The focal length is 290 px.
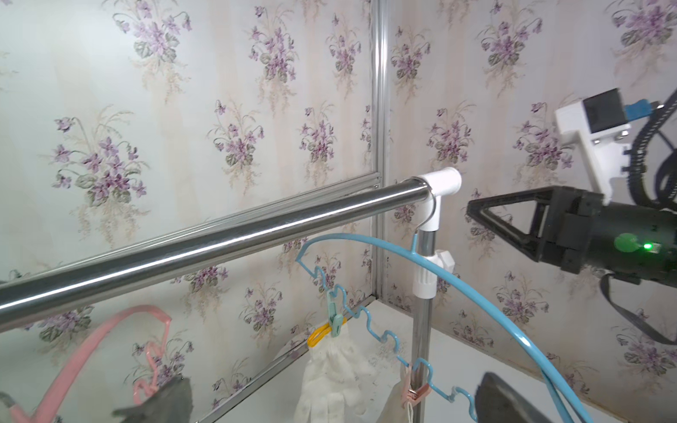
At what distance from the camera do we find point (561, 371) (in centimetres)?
69.8

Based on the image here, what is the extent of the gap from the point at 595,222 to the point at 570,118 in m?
0.096

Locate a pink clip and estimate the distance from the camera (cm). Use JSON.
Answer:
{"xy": [410, 392], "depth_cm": 36.9}

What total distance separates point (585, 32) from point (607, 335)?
1.894 feet

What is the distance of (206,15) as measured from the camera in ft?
1.715

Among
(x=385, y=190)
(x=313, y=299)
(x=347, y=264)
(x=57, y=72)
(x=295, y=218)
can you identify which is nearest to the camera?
(x=295, y=218)

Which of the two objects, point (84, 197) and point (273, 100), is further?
point (273, 100)

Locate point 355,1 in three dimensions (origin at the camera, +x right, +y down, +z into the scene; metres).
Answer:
(0.042, -0.496, 0.757)

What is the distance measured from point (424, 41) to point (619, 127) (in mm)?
596

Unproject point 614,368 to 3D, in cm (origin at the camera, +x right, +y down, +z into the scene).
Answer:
(60.2, 32.1, 62.6)

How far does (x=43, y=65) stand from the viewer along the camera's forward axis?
1.255 feet

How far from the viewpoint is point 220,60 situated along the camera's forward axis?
552 mm

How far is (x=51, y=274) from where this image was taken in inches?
6.03

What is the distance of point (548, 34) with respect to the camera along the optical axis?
23.15 inches

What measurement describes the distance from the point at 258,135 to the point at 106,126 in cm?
26.4

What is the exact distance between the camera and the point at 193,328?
1.958 ft

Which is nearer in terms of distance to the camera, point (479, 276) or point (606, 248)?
point (606, 248)

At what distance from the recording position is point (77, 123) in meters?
0.418

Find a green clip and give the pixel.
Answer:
[334,318]
